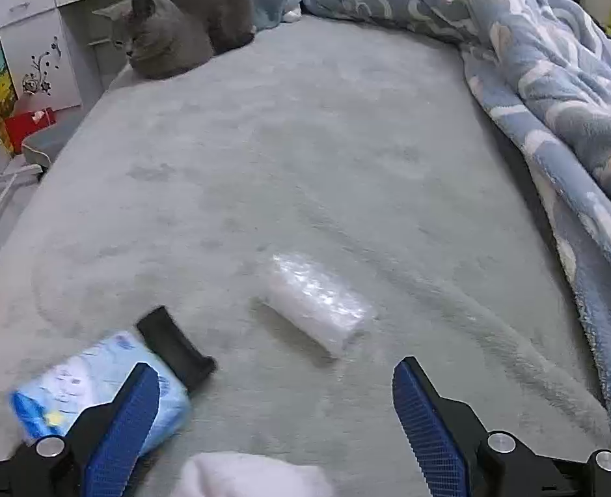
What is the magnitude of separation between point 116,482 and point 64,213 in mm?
304

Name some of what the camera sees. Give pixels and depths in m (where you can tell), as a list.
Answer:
- grey cat [179, 28]: 0.517 m
- crinkled clear plastic wrapper [319, 308]
- bed [276, 158]: 0.355 m

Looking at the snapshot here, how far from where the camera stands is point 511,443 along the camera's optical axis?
7.1 centimetres

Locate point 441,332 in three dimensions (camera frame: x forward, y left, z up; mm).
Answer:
(219, -79, -48)

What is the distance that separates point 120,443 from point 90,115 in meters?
0.54

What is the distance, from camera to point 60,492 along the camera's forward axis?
0.06 meters

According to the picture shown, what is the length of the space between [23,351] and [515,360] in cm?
30.1

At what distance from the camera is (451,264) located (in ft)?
0.85

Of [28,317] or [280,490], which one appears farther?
[28,317]

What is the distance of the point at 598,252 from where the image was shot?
0.725 feet

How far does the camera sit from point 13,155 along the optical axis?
49.14 inches

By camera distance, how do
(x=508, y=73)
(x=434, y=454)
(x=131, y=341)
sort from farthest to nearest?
1. (x=508, y=73)
2. (x=131, y=341)
3. (x=434, y=454)

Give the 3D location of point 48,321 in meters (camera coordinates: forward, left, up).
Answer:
(0.221, 0.169, -0.048)

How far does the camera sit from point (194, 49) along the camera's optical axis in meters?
0.56

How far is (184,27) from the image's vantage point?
528mm

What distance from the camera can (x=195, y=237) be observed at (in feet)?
0.91

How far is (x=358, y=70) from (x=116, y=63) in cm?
148.7

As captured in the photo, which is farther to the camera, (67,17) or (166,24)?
(67,17)
